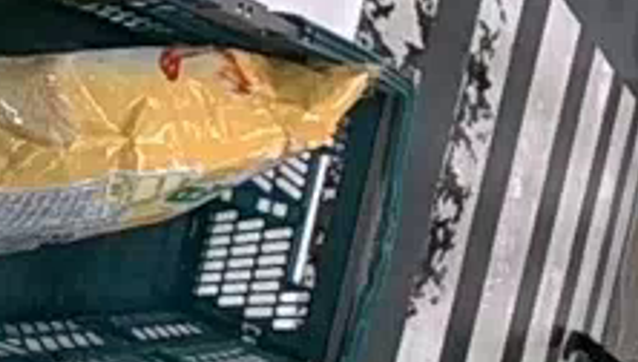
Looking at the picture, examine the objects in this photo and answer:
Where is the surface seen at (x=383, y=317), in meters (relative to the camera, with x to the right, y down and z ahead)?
(0.243, 0.503, 2.283)

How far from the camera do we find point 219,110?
0.256m

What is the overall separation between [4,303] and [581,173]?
161.70 inches

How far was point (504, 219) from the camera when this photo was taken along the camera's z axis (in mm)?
3054

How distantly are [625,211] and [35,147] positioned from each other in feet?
19.455

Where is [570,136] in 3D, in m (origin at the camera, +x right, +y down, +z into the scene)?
(1.530, -0.272, 3.647)

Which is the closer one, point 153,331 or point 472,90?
point 153,331

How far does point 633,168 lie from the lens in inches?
209.27

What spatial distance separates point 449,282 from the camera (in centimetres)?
268.3

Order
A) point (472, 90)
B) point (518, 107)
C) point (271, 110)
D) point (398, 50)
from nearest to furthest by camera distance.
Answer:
point (271, 110) → point (398, 50) → point (472, 90) → point (518, 107)

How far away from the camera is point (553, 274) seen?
393.0 centimetres

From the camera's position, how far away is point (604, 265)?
516.5 cm

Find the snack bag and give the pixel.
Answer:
(107, 122)

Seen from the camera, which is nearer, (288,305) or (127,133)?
(127,133)

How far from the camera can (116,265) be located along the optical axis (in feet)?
1.416

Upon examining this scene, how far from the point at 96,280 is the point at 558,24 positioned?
3.158 metres

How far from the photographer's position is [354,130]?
0.396 m

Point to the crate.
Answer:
(352, 343)

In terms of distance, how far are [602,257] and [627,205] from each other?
2.313 ft
